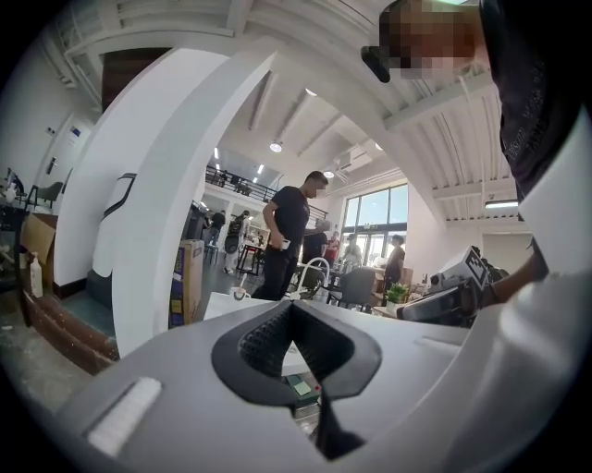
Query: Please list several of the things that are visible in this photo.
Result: People, chairs, windows, ceiling lights, cardboard box, bottle
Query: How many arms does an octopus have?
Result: An octopus has eight arms.
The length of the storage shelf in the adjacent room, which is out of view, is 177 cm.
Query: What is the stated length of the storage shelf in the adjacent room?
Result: 177 cm
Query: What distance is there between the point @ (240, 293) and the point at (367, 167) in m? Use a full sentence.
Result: A straight line from the point @ (240, 293) to the point at (367, 167) would be 6.92 m long.
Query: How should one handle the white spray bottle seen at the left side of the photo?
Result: Keep it upright and grip it firmly.
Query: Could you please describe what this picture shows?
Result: A wide-angle view past a dark gripper shows a bright, white-walled indoor space with exposed ceiling beams, where several people are standing among chairs and equipment.
